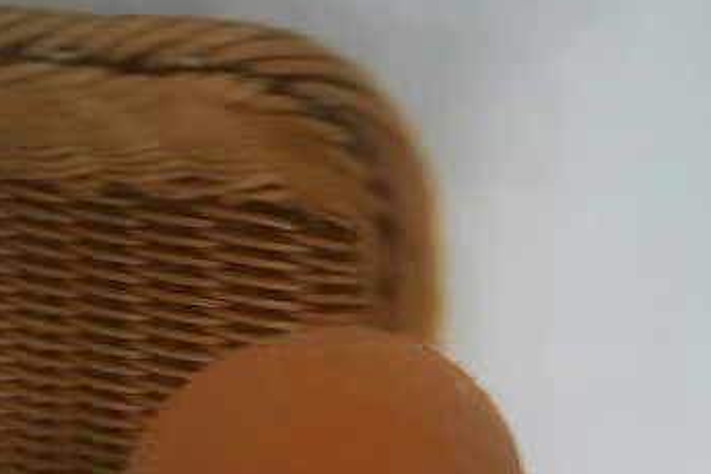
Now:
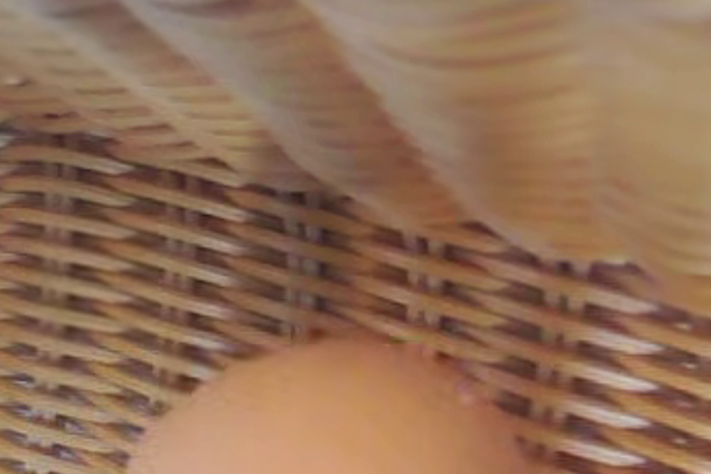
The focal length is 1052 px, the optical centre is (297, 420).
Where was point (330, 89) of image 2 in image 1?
out of view
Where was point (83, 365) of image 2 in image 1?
out of view
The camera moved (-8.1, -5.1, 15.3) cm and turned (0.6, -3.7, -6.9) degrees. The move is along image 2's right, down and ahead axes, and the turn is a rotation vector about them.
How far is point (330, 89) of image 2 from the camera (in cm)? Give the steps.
Same point in image 1: out of view, so can't triangulate
Depth by eye ≈ 10.6 cm
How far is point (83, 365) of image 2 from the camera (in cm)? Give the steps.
Same point in image 1: out of view, so can't triangulate
Depth by eye ≈ 18.1 cm
